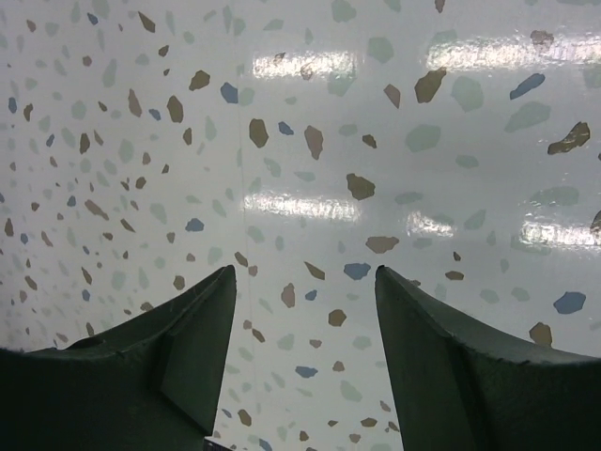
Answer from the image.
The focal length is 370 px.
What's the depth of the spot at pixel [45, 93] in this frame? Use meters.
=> about 0.319 meters
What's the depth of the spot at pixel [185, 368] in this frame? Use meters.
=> about 0.089 meters
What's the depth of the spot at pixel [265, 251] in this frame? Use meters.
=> about 0.274 meters
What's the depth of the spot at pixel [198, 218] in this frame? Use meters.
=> about 0.291 meters
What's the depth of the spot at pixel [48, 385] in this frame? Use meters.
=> about 0.047 meters
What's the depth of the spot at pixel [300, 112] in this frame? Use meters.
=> about 0.230 meters
